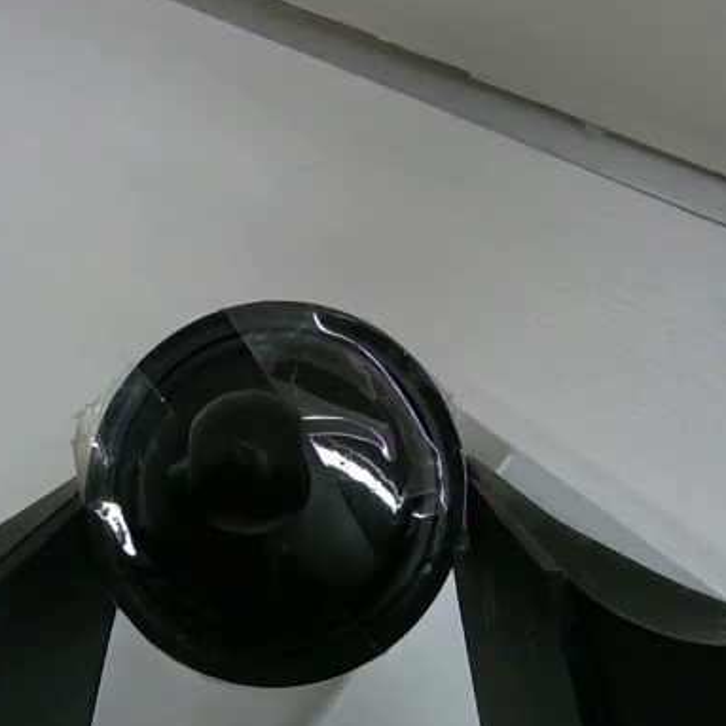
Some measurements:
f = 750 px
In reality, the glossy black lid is 6 cm wide.
